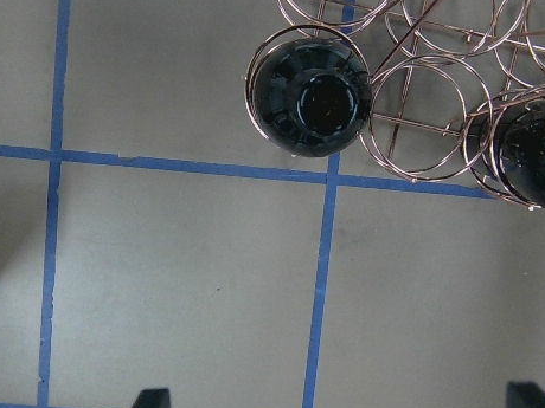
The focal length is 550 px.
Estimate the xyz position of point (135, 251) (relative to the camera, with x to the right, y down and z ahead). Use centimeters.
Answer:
(-12.2, 4.2, 49.6)

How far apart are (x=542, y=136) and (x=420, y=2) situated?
0.670ft

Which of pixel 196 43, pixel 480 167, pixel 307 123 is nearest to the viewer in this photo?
pixel 307 123

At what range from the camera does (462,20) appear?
0.46 meters

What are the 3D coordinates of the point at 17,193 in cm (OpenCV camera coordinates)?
(-22.4, -1.0, 49.2)

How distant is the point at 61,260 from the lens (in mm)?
499

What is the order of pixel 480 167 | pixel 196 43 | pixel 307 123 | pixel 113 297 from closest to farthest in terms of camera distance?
pixel 307 123 < pixel 480 167 < pixel 196 43 < pixel 113 297

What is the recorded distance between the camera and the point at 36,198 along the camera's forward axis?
1.614 ft

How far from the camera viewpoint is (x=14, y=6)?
1.542 feet

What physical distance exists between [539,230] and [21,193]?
0.46 meters

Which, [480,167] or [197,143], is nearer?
[480,167]

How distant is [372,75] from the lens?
0.43 metres

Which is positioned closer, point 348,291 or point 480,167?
point 480,167

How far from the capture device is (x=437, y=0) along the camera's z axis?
433mm

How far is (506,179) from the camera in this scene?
35.8 centimetres

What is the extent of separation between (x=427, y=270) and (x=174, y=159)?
24.7cm

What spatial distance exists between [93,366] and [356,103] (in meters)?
0.40

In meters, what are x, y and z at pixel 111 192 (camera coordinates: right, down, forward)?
(-0.141, -0.011, 0.489)

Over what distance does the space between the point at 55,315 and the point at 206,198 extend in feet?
0.57

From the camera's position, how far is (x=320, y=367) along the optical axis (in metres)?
0.51

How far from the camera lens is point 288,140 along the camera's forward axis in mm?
314

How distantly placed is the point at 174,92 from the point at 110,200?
0.11m

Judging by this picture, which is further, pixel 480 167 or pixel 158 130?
pixel 158 130
